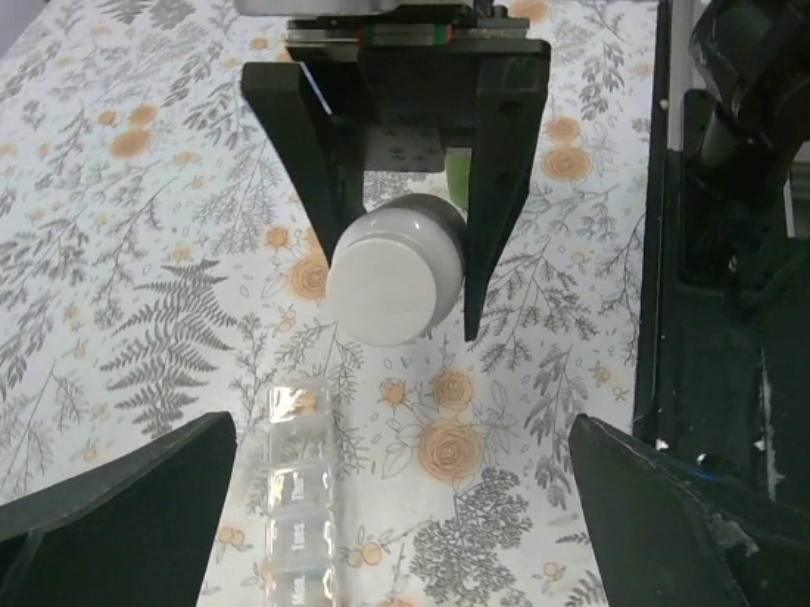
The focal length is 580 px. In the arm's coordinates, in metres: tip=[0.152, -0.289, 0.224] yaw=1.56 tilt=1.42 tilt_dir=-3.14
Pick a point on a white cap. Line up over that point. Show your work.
White cap: at (395, 276)
Spot straight below the gripper: (444, 580)
Error right in the image ≈ -0.005 m
Error up in the image ≈ 0.061 m
Image right, in the arm's axes = (cos(yaw), sin(yaw)) = (cos(1.56), sin(1.56)) = (0.011, 1.000)
Image up, in the arm's axes = (-sin(yaw), cos(yaw)) = (-1.000, 0.011)
Move = error right × image right + error up × image up = -0.005 × (0.011, 1.000) + 0.061 × (-1.000, 0.011) = (-0.061, -0.004) m
New position = tip + move = (0.152, -0.289) + (-0.061, -0.004) = (0.091, -0.293) m
Distance to move = √((-0.061)² + (-0.004)²) = 0.061 m
Lined up before moving (within 0.02 m)? 0.061 ≥ 0.02, so no
